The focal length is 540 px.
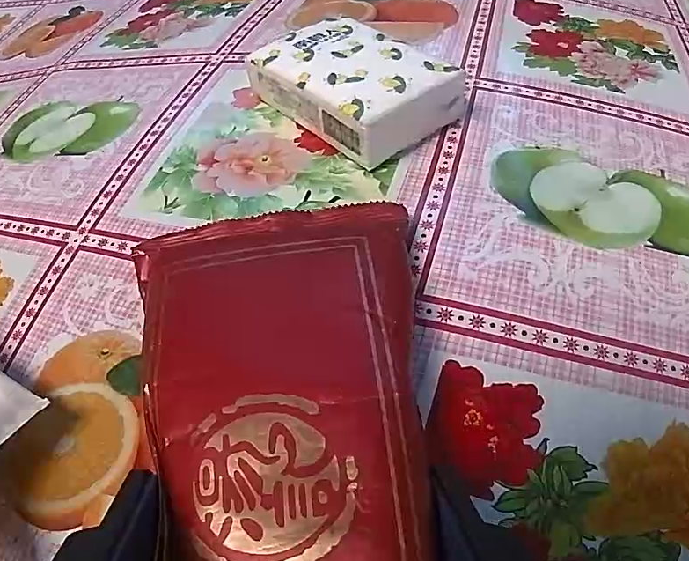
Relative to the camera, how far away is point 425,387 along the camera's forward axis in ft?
0.47

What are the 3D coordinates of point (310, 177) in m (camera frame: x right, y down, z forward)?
(-0.012, -0.037, 0.194)

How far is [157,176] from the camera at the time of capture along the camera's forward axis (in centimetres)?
20.4

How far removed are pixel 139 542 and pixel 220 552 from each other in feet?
0.05

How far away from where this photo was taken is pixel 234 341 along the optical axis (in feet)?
0.38

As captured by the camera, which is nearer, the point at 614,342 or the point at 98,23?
the point at 614,342

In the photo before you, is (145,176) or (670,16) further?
(670,16)

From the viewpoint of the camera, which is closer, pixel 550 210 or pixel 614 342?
pixel 614 342

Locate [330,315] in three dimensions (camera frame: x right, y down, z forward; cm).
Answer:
(-0.3, 0.8, 12.0)

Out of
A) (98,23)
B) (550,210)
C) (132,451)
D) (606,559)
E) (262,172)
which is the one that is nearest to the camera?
(606,559)

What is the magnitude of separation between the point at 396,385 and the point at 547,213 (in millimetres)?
96

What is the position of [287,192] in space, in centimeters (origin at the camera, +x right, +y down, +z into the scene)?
(-2.0, -3.1, 19.1)

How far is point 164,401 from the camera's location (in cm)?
10.9

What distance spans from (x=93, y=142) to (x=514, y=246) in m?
0.19

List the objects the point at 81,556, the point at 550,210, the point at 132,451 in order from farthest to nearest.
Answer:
the point at 550,210 > the point at 132,451 > the point at 81,556

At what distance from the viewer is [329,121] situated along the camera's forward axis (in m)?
0.19

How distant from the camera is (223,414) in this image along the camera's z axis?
0.11 metres

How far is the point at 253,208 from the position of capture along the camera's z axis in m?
0.19

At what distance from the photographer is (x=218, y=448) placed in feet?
0.34

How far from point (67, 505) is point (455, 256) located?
5.39 inches

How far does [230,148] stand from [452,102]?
0.09 meters

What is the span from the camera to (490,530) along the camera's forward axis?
87mm

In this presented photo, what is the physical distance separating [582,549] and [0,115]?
344 mm
